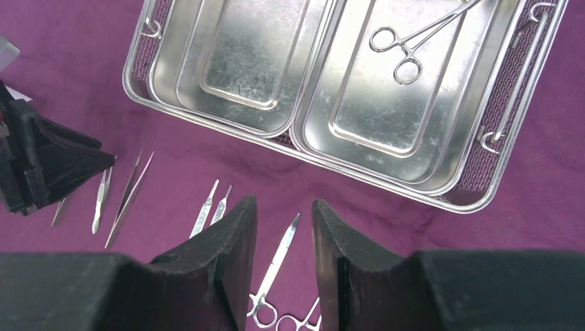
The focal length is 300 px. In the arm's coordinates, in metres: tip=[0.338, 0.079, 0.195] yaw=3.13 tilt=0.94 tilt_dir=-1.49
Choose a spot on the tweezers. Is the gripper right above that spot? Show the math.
Tweezers: at (130, 191)
Going straight down, the gripper lands at: (306, 195)
Error right in the picture ~ -0.211 m
Error up in the picture ~ 0.005 m
Picture right, in the arm's axes = (cos(yaw), sin(yaw)) = (cos(3.13), sin(3.13)) = (-1.000, 0.012)
Picture up, in the arm's axes = (-sin(yaw), cos(yaw)) = (-0.012, -1.000)
Move = error right * picture right + error up * picture up = -0.211 * (-1.000, 0.012) + 0.005 * (-0.012, -1.000) = (0.211, -0.008) m
Goal = tip + move = (0.338, 0.079) + (0.211, -0.008) = (0.549, 0.071) m
Distance to move = sqrt(0.211**2 + (-0.008)**2) = 0.211 m
Lined up (within 0.02 m)? 0.211 >= 0.02, so no
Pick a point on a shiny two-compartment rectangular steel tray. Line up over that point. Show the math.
Shiny two-compartment rectangular steel tray: at (271, 70)
Going straight down, the gripper lands at: (306, 195)
Error right in the picture ~ -0.037 m
Error up in the picture ~ 0.137 m
Picture right, in the arm's axes = (cos(yaw), sin(yaw)) = (cos(3.13), sin(3.13)) = (-1.000, 0.012)
Picture up, in the arm's axes = (-sin(yaw), cos(yaw)) = (-0.012, -1.000)
Move = error right * picture right + error up * picture up = -0.037 * (-1.000, 0.012) + 0.137 * (-0.012, -1.000) = (0.035, -0.137) m
Goal = tip + move = (0.338, 0.079) + (0.035, -0.137) = (0.373, -0.058) m
Distance to move = sqrt(0.035**2 + (-0.137)**2) = 0.141 m
Lined up already (within 0.02 m)? 0.141 >= 0.02, so no
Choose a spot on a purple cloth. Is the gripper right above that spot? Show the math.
Purple cloth: at (72, 34)
Going straight down, the gripper lands at: (306, 195)
Error right in the picture ~ -0.290 m
Error up in the picture ~ 0.200 m
Picture right, in the arm's axes = (cos(yaw), sin(yaw)) = (cos(3.13), sin(3.13)) = (-1.000, 0.012)
Picture up, in the arm's axes = (-sin(yaw), cos(yaw)) = (-0.012, -1.000)
Move = error right * picture right + error up * picture up = -0.290 * (-1.000, 0.012) + 0.200 * (-0.012, -1.000) = (0.288, -0.203) m
Goal = tip + move = (0.338, 0.079) + (0.288, -0.203) = (0.626, -0.124) m
Distance to move = sqrt(0.288**2 + (-0.203)**2) = 0.352 m
Lined up (within 0.02 m)? 0.352 >= 0.02, so no
